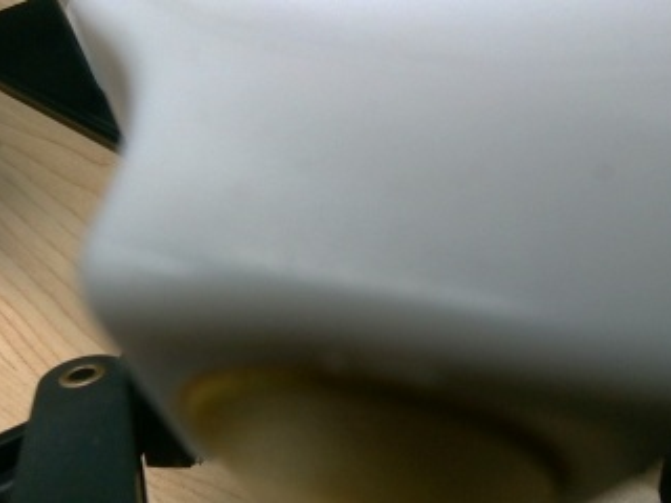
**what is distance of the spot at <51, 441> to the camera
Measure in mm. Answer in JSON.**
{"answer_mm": 53}

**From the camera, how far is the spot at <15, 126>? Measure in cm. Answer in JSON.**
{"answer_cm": 23.2}

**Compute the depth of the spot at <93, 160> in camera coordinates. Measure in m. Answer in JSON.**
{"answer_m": 0.211}

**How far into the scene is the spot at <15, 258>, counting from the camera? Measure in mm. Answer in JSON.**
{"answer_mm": 175}

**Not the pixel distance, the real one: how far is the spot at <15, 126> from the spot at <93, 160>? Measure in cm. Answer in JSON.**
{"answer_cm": 5.9}

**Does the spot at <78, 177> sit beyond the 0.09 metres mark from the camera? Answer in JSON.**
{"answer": true}

